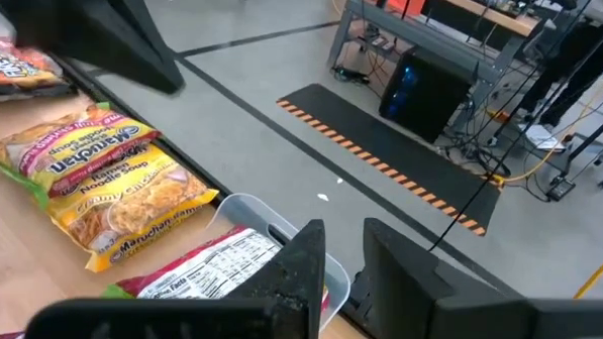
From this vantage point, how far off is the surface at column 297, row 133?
1.96 m
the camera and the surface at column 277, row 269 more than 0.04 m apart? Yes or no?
Yes
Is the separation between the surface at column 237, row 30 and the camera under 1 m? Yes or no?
No
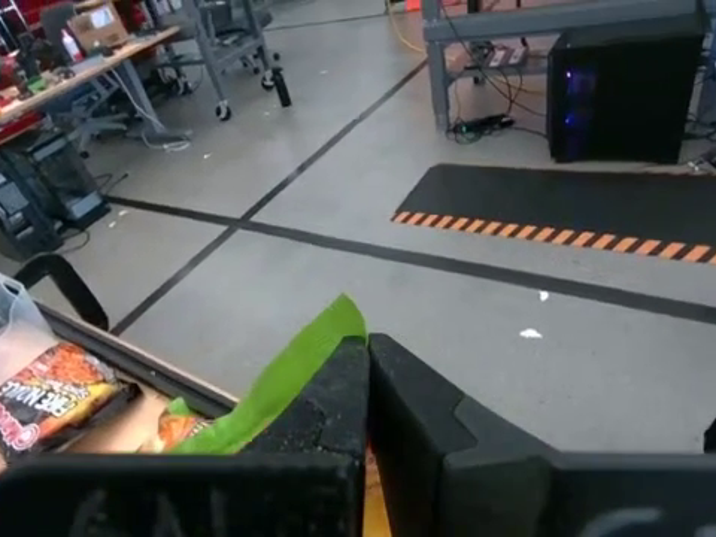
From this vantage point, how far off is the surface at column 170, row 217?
2.58 m
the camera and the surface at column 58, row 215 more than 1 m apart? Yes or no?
Yes
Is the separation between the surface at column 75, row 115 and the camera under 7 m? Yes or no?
Yes
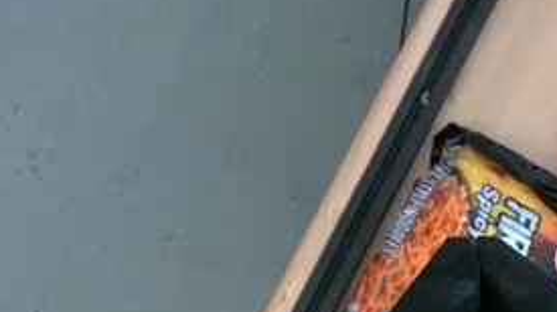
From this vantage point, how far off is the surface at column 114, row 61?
1.33 m
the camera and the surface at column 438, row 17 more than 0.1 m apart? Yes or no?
Yes
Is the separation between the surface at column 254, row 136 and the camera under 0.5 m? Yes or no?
No
